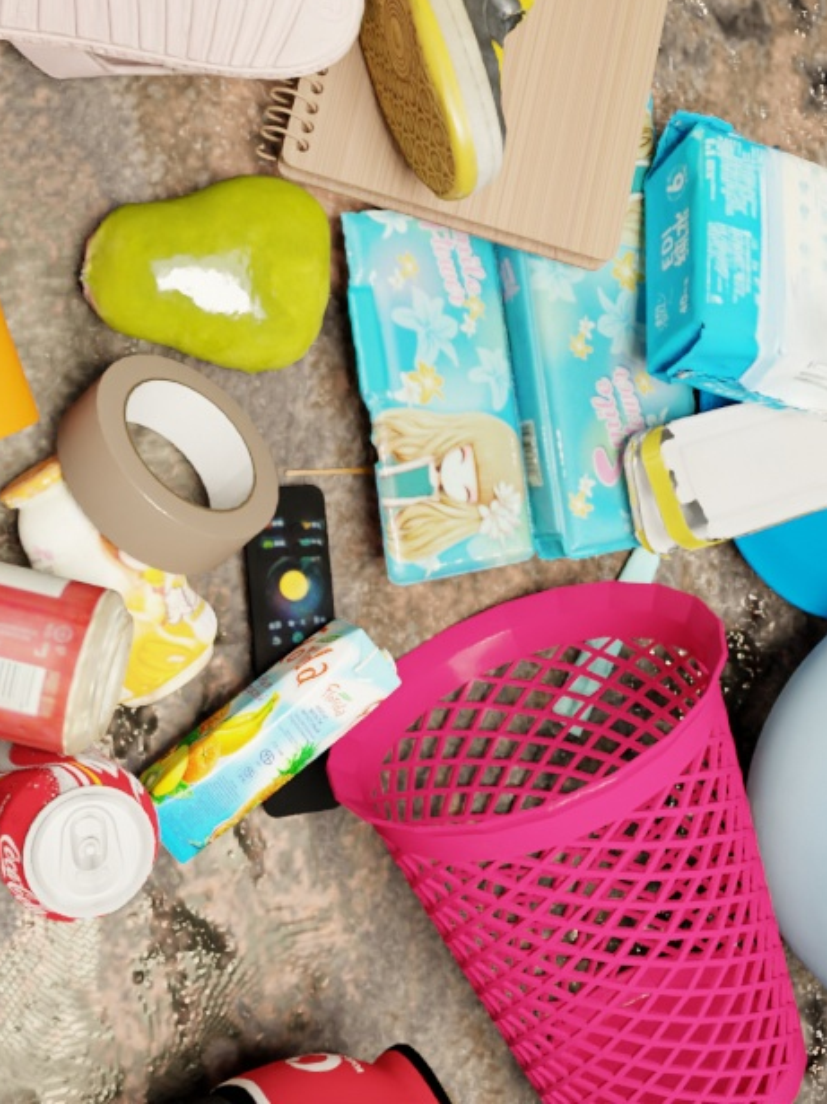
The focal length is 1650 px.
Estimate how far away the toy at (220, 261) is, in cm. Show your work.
Opposite edges: (80, 273), (331, 273)
Physical size ≈ 11.0 cm
Size in pixels = 331 - 80 = 251 px
Distance = focal length * physical size / size in pixels = 1650 * 11.0 / 251 = 72.3 cm
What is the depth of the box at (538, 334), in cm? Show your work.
Opposite edges: (393, 212), (449, 578)
Physical size ≈ 17.6 cm
Size in pixels = sqrt((449 - 393)^2 + (578 - 212)^2) = 370 px
Distance = focal length * physical size / size in pixels = 1650 * 17.6 / 370 = 78.5 cm
